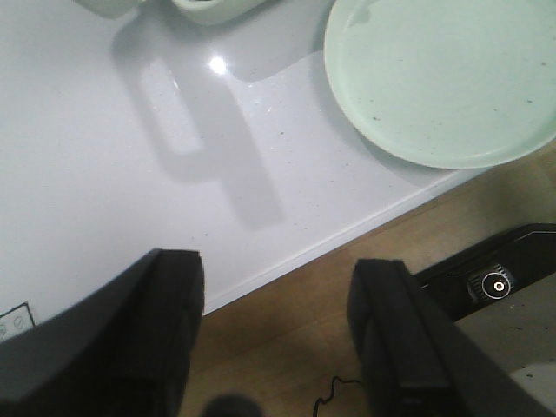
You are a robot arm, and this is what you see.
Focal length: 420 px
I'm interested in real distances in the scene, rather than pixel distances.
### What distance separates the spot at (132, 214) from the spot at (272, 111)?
The distance of the spot at (132, 214) from the spot at (272, 111) is about 0.147m.

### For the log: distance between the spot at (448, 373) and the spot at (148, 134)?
The estimated distance from the spot at (148, 134) to the spot at (448, 373) is 0.341m.

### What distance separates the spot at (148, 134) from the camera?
From the viewpoint of this photo, the spot at (148, 134) is 0.373m away.

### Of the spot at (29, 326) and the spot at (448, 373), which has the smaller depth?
Between the spot at (29, 326) and the spot at (448, 373), the one closer to the camera is the spot at (448, 373).

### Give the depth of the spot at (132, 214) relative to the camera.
The spot at (132, 214) sits 0.364m from the camera.

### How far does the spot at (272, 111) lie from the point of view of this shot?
Seen from the camera, the spot at (272, 111) lies at a depth of 0.353m.

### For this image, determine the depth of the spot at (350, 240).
The depth at the spot at (350, 240) is 0.326m.

